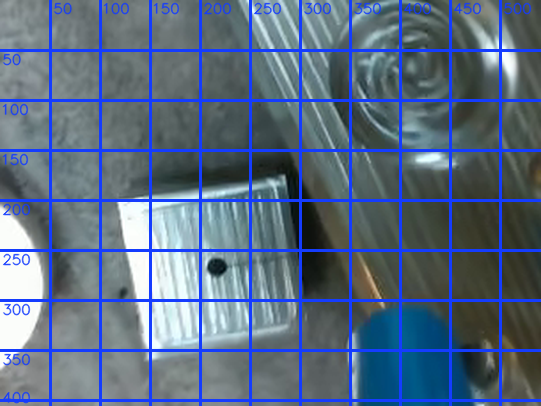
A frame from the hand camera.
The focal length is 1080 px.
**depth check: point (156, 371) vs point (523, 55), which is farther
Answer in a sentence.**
I think point (156, 371).

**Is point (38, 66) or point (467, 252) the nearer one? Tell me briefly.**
point (467, 252)

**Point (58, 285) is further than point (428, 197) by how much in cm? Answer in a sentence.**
That's about 5.6 cm.

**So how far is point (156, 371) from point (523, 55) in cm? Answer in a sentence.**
It comes to 13.1 cm.

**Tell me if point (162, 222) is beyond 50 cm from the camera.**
nope

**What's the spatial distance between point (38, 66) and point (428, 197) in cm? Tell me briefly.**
10.9 cm or so.

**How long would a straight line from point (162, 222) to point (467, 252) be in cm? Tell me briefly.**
approx 7.3 cm

